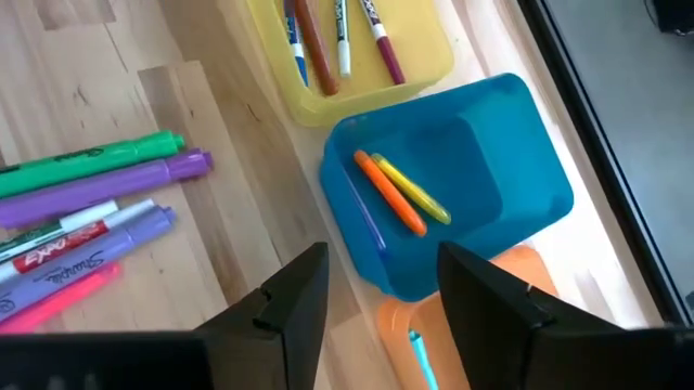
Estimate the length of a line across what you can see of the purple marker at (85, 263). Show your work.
Real span ≈ 1.6 cm
Edge pixels: (78, 248), (90, 272)
Apparent span = sqrt((90 - 78)^2 + (272 - 248)^2) = 27 px
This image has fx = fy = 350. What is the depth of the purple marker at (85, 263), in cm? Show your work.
Distance = focal length * real span / apparent span = 350 * 1.6 / 27 = 20.7 cm
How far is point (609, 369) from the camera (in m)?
0.043
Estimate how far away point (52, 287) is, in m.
0.203
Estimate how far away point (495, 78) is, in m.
0.285
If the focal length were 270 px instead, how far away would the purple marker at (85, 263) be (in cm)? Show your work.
Distance = focal length * real span / apparent span = 270 * 1.6 / 27 = 16.0 cm
